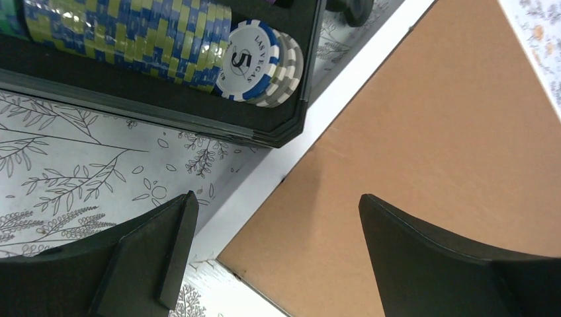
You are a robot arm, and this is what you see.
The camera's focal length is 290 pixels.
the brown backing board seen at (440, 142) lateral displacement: right 13.0 centimetres
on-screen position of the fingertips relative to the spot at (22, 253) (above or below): above
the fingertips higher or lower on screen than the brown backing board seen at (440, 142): lower
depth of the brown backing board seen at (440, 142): 22.7 centimetres
